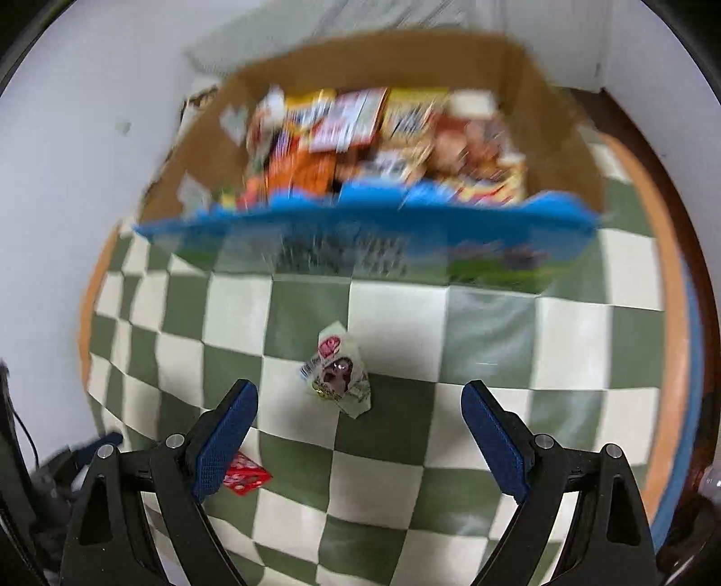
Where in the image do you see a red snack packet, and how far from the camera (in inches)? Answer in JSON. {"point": [246, 478], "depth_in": 8.9}
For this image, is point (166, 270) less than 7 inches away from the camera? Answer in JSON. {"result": false}
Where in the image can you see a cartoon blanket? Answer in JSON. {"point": null}
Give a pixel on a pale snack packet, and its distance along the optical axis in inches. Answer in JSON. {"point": [339, 372], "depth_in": 8.9}
